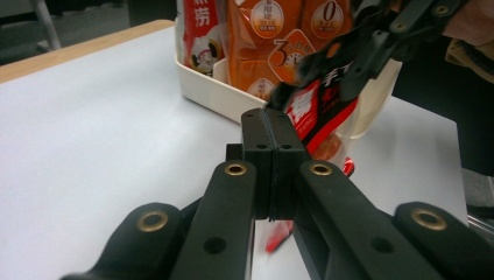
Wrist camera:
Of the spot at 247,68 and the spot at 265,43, the spot at 265,43 is higher.
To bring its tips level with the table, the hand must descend 0.125 m.
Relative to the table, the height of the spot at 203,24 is 0.096 m.
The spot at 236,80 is 0.050 m above the table.
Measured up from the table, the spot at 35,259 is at 0.000 m.
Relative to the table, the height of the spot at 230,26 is 0.100 m.
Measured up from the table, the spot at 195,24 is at 0.096 m.
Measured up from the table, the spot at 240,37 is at 0.093 m.
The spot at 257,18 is 0.113 m above the table.
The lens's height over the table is 0.194 m.
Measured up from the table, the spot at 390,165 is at 0.000 m.
